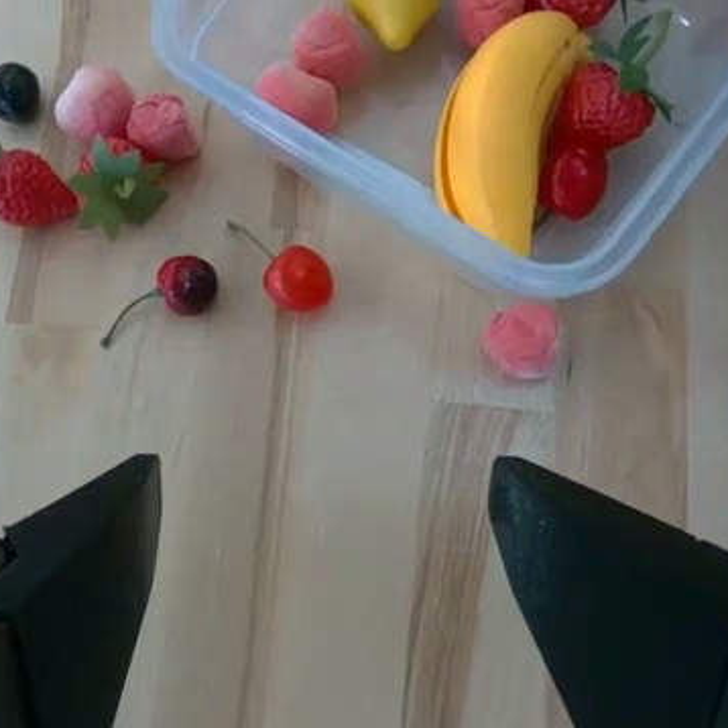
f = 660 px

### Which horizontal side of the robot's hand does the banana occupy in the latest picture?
right

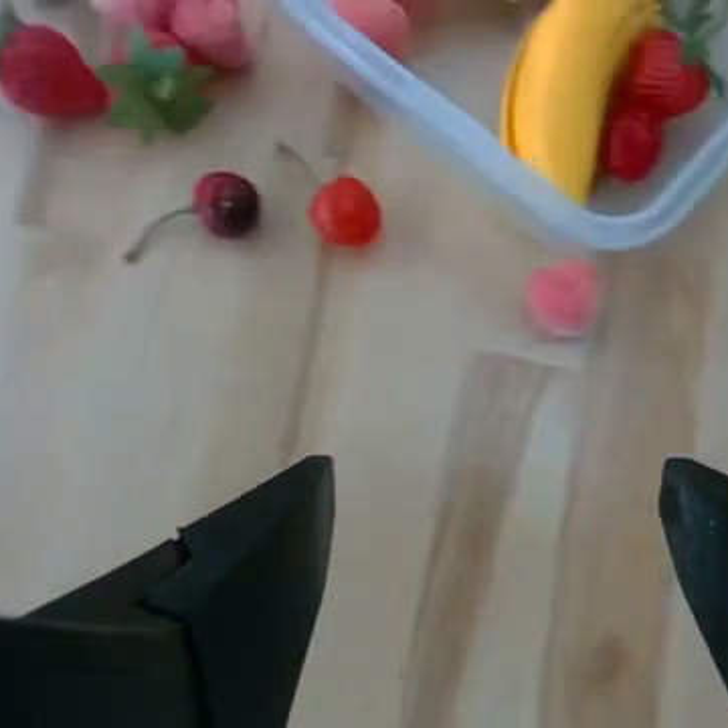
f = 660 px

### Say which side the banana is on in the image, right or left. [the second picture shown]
right

